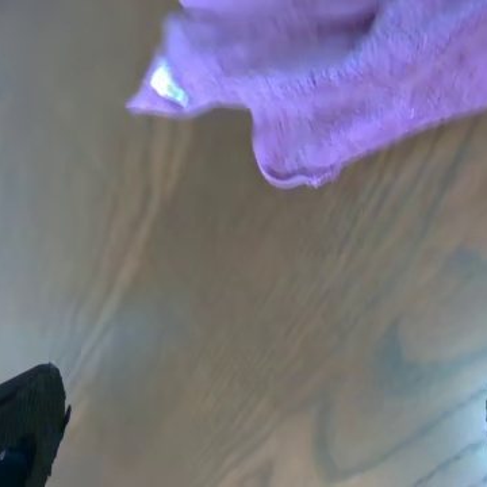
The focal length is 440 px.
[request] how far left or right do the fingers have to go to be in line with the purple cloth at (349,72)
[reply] right 3.0 cm
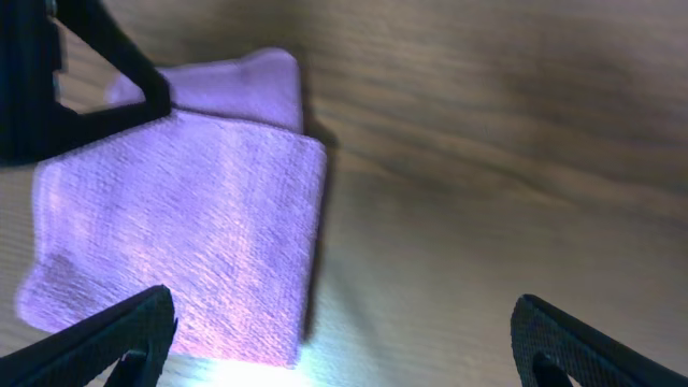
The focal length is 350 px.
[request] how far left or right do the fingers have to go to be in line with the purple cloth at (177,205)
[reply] left 9.2 cm
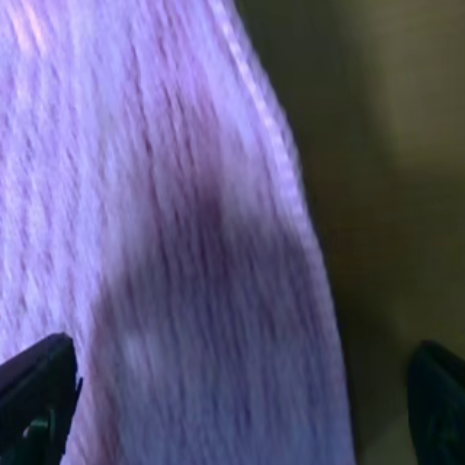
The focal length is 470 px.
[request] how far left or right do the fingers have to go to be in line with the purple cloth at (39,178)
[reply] left 4.9 cm
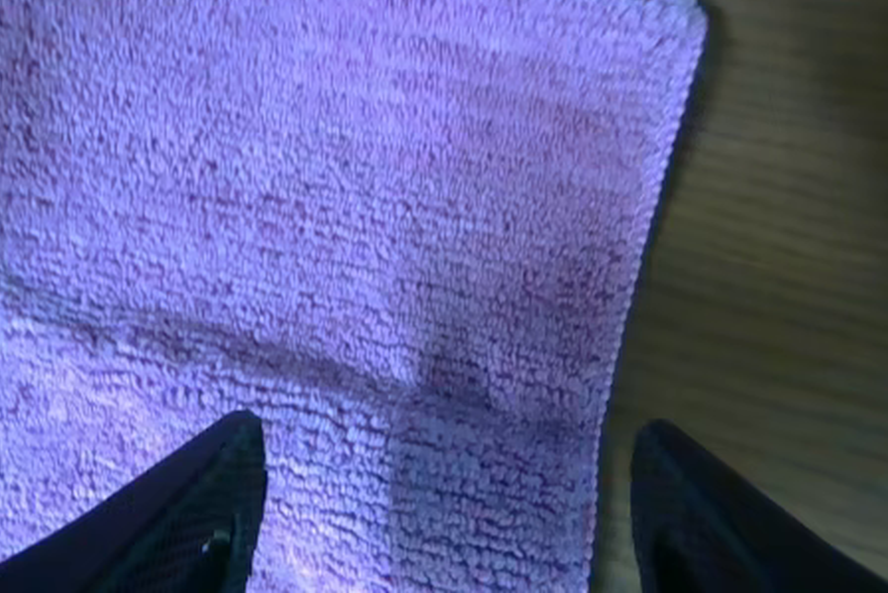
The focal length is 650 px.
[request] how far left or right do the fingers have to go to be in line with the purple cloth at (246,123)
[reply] left 4.6 cm
